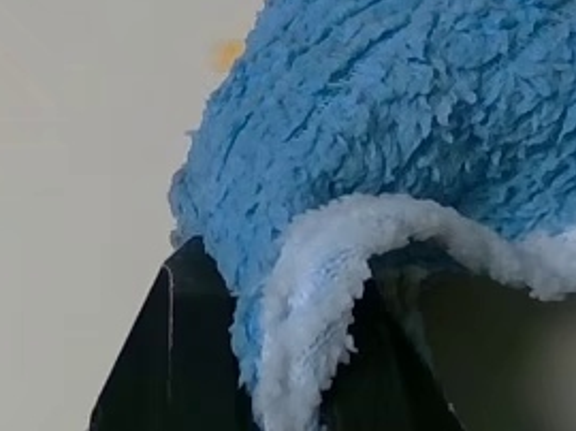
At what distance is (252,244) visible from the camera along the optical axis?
102 mm

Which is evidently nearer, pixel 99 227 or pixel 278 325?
pixel 278 325

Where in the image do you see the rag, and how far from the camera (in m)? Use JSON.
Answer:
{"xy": [459, 103], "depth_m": 0.107}

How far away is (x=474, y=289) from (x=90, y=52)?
0.357 ft

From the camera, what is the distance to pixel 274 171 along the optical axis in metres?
0.105

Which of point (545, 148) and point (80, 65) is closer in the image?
point (545, 148)

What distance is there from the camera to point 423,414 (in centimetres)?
8.5

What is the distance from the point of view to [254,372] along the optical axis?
0.295 feet

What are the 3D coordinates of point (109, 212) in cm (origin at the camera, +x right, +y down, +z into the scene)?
(-3.7, -0.1, 17.0)

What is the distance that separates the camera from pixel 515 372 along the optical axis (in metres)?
0.131

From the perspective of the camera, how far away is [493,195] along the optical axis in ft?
0.378

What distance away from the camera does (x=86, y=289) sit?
163 millimetres

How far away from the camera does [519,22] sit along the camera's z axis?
0.110 metres

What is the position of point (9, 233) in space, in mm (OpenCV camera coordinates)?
(-61, 4, 179)

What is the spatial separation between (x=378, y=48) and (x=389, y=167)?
0.052 ft

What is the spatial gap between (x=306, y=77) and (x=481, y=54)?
22 mm

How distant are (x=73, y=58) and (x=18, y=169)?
1.23 inches
